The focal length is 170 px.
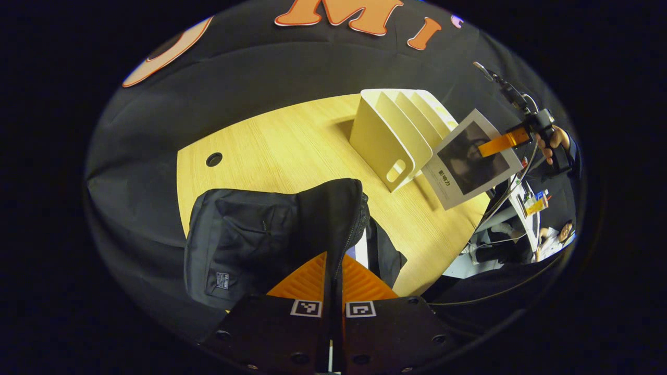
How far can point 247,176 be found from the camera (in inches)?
15.88

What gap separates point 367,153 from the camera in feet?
1.477

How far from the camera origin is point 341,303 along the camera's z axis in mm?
71

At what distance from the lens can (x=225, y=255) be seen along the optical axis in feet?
0.822

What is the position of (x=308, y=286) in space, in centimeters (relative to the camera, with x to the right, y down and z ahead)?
(-1.4, 6.7, 8.7)

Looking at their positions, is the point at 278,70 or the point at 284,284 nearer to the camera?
the point at 284,284

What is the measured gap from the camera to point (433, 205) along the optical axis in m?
0.435

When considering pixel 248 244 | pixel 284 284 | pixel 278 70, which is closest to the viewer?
pixel 284 284

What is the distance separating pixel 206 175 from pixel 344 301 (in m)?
0.499

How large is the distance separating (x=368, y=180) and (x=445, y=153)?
225mm

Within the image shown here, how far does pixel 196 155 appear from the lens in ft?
1.355

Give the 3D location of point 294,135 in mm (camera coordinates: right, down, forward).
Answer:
(-116, -198, 490)

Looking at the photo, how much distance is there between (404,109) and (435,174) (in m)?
0.244

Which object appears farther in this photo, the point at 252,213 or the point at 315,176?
the point at 315,176

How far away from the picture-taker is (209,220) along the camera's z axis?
0.268 m

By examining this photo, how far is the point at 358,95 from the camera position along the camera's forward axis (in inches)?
26.32

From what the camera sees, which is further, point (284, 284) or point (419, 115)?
point (419, 115)

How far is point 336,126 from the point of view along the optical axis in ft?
1.754

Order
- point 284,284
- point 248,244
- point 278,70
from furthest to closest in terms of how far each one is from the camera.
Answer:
point 278,70 > point 248,244 > point 284,284

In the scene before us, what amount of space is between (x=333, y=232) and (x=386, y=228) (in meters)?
0.284

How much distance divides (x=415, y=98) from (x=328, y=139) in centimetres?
34.9

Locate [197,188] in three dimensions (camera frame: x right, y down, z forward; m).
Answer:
(-0.378, -0.009, 0.363)

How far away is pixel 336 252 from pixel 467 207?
58.6 centimetres
